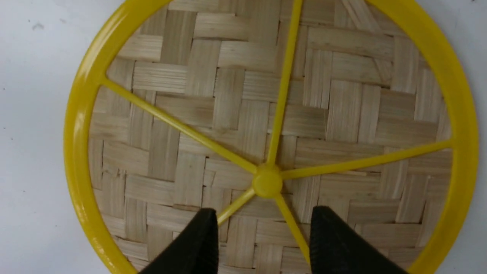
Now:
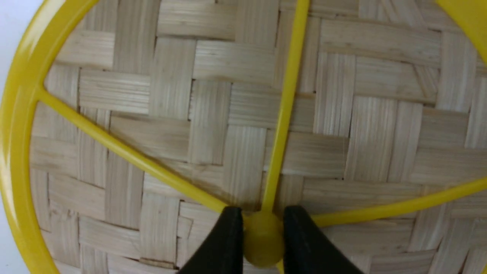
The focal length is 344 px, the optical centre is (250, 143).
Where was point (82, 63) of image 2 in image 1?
[137, 57]
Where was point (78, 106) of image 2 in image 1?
[132, 89]
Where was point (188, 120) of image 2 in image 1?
[213, 97]
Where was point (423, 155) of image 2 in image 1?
[382, 122]
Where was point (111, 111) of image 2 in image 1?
[156, 91]
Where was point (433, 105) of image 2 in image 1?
[388, 87]
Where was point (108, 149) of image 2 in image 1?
[153, 119]
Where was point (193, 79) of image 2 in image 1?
[217, 67]
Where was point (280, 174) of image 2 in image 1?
[280, 135]
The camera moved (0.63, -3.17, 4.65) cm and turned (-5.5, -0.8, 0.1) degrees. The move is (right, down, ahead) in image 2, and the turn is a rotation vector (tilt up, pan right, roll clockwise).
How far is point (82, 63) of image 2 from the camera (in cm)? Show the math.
Match in image 1: (137, 57)
Lens distortion: small
With the camera's turn undone = (137, 57) rotated by (5.5, 0.8, -0.1) degrees = (139, 22)
Disparity in x = 139 − 82 = 57 px
Pixels from centre = 139 − 250 = -111 px
Depth = (focal length × move right − pixels from centre × move ahead) / disparity = (344 × 0.63 − (-111) × 4.65) / 57 = (216.72 − (-516.15)) / 57 = 732.87 / 57 = 12.9 cm
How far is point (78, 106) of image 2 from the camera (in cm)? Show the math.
Match in image 1: (132, 89)
Lens distortion: small
With the camera's turn undone = (132, 89) rotated by (5.5, 0.8, -0.1) degrees = (135, 55)
Disparity in x = 135 − 78 = 57 px
Pixels from centre = 135 − 250 = -115 px
Depth = (focal length × move right − pixels from centre × move ahead) / disparity = (344 × 0.63 − (-115) × 4.65) / 57 = (216.72 − (-534.75)) / 57 = 751.47 / 57 = 13.2 cm
